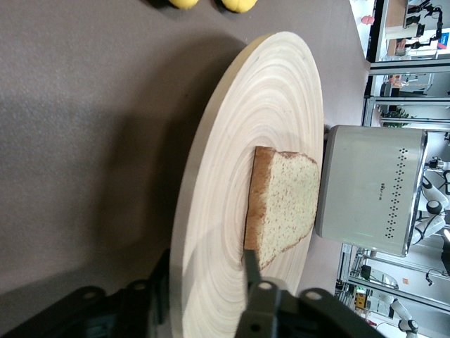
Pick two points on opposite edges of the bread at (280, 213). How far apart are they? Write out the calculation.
Real size ≈ 11.2 cm
Opposite edges: (275, 258), (288, 151)
Apparent size = √((288 - 275)² + (258 - 151)²) = 108 px
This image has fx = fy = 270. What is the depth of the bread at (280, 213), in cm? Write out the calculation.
Distance = focal length × real size / apparent size = 270 × 11.2 / 108 = 28.0 cm
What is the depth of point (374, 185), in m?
0.509
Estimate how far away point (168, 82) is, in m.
0.164
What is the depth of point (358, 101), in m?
0.990
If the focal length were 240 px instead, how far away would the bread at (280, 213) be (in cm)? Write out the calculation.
Distance = focal length × real size / apparent size = 240 × 11.2 / 108 = 24.9 cm
